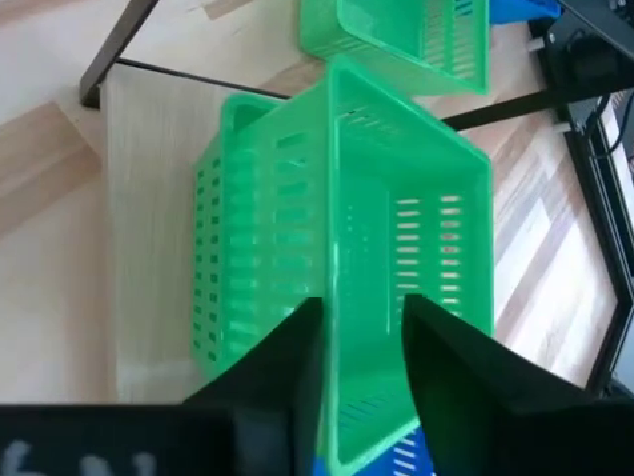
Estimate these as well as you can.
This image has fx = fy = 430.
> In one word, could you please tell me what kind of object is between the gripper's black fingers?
Basket
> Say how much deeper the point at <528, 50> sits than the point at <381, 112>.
Approximately 32.6 centimeters
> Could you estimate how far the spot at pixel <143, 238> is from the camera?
Approximately 19.5 centimeters
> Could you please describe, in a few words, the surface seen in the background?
Pale, wood-patterned surface
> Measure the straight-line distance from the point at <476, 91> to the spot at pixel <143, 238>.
Approximately 26.3 centimeters
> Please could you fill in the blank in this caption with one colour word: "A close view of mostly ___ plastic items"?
Green
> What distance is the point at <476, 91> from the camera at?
Approximately 32.6 centimeters
